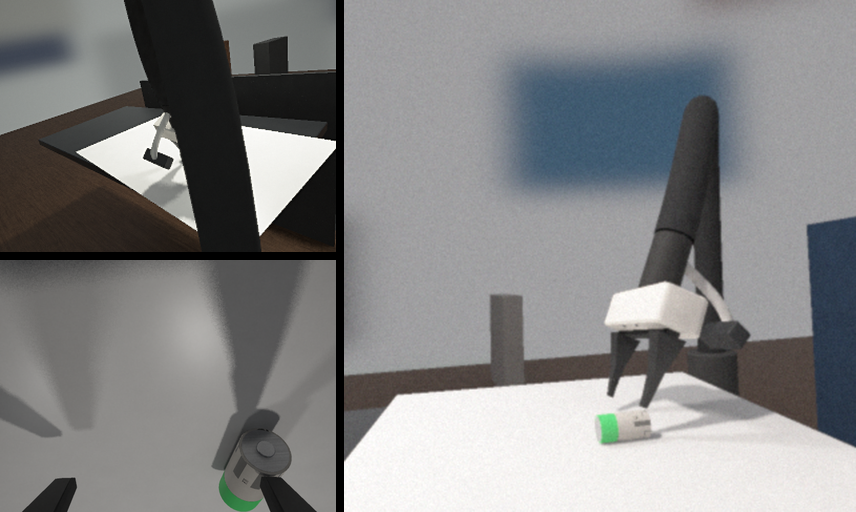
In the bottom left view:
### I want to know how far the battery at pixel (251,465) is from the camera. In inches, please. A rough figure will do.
5 inches

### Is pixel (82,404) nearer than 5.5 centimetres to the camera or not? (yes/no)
No

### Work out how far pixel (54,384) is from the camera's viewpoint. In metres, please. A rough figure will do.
0.10 metres

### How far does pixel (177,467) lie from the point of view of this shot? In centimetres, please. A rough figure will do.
17 centimetres

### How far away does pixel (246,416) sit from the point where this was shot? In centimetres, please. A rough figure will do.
13 centimetres

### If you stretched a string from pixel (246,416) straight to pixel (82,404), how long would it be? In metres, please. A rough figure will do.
0.08 metres

